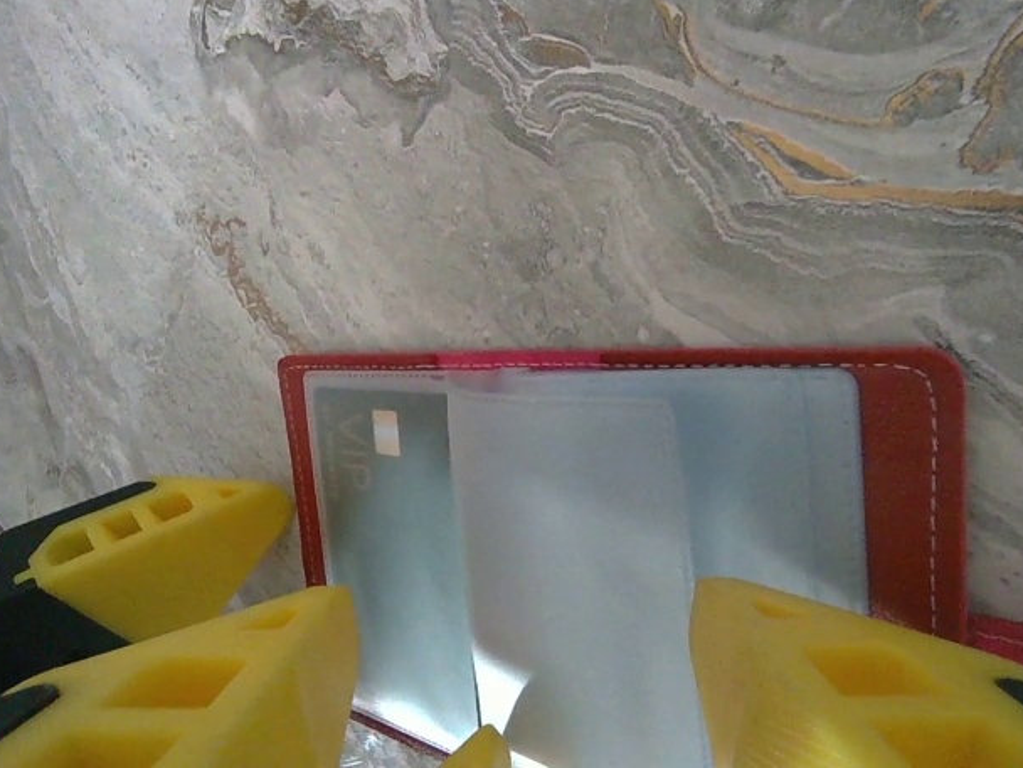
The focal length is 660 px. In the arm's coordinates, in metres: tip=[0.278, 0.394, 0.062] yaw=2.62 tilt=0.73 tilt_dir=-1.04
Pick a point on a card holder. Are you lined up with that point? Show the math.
Card holder: at (902, 465)
Where the gripper would land if it went straight down: (636, 541)
Gap right in the image ≈ 0.042 m
Gap up in the image ≈ 0.018 m
Image right, in the arm's axes = (cos(yaw), sin(yaw)) = (cos(2.62), sin(2.62)) = (-0.867, 0.498)
Image up, in the arm's axes = (-sin(yaw), cos(yaw)) = (-0.498, -0.867)
Move = gap right × image right + gap up × image up = 0.042 × (-0.867, 0.498) + 0.018 × (-0.498, -0.867) = (-0.045, 0.005) m
Goal = tip + move = (0.278, 0.394) + (-0.045, 0.005) = (0.233, 0.399) m
Distance to move = √((-0.045)² + 0.005²) = 0.045 m
Lined up (within 0.02 m)? 0.045 ≥ 0.02, so no
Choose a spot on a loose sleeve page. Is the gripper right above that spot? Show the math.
Loose sleeve page: at (566, 566)
Where the gripper would land if it went straight down: (636, 541)
Gap right in the image ≈ -0.015 m
Gap up in the image ≈ -0.008 m
Image right, in the arm's axes = (cos(yaw), sin(yaw)) = (cos(2.62), sin(2.62)) = (-0.867, 0.498)
Image up, in the arm's axes = (-sin(yaw), cos(yaw)) = (-0.498, -0.867)
Move = gap right × image right + gap up × image up = -0.015 × (-0.867, 0.498) + (-0.008) × (-0.498, -0.867) = (0.017, -0.001) m
Goal = tip + move = (0.278, 0.394) + (0.017, -0.001) = (0.295, 0.393) m
Distance to move = √(0.017² + (-0.001)²) = 0.017 m
Lined up (within 0.02 m)? 0.017 < 0.02, so yes
